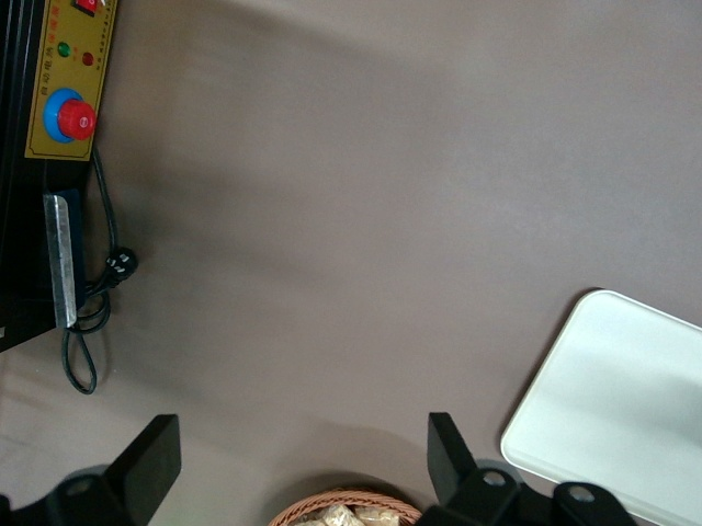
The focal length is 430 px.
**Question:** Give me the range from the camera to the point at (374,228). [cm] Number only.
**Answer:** 50.7

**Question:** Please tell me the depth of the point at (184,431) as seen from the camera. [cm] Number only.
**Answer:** 58.1

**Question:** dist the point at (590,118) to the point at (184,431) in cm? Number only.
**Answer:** 64.1

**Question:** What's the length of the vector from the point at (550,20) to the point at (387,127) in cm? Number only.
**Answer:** 20.4

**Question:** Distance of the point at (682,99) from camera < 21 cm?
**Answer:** No

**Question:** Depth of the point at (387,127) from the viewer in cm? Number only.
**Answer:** 48.5

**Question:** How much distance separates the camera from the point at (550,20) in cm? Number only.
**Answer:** 45.4

